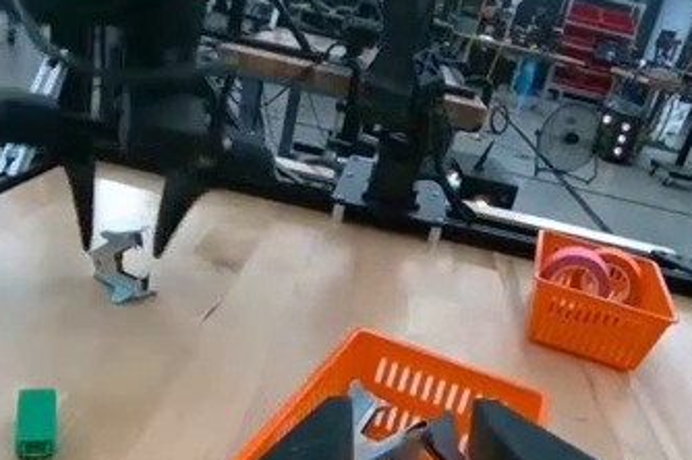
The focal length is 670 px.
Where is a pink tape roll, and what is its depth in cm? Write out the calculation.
Position in the image: (572, 268)
Edges: (547, 258), (609, 277)
Apparent span = √((609 − 547)² + (277 − 258)²) = 65 px
Physical span ≈ 5.6 cm
Depth = focal length × physical span ÷ apparent span = 670 × 5.6 ÷ 65 = 57.7 cm
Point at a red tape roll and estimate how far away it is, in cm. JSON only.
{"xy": [622, 268], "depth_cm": 60.3}
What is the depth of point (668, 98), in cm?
396.2
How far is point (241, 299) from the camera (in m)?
0.509
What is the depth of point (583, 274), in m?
0.589
